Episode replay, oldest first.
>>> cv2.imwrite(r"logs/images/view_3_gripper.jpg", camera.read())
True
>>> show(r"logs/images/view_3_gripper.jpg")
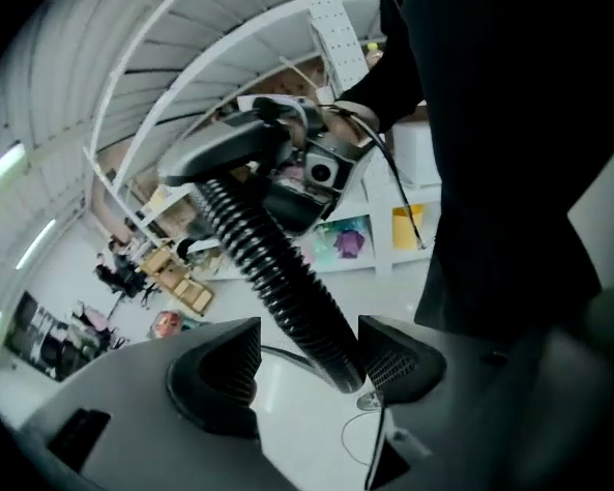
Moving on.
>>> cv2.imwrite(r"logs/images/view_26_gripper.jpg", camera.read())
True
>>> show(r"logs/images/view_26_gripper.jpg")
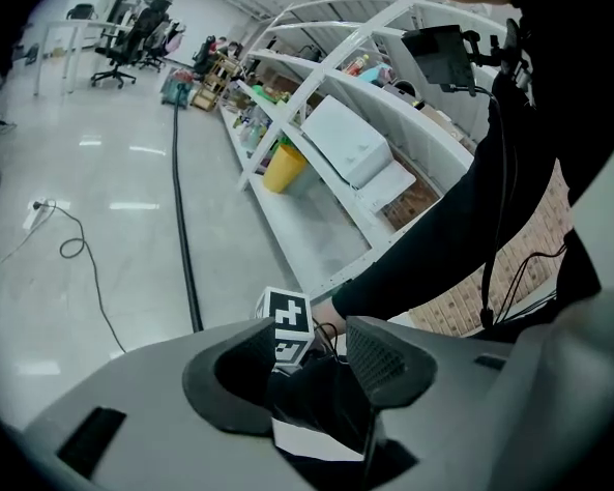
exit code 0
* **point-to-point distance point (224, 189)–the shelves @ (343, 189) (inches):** 34.2
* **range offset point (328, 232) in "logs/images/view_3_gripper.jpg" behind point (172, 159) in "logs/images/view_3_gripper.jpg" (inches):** 48.1
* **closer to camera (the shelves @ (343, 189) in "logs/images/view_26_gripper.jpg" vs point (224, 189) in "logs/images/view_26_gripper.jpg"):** shelves @ (343, 189) in "logs/images/view_26_gripper.jpg"
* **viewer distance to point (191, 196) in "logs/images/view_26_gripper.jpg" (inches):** 32.1
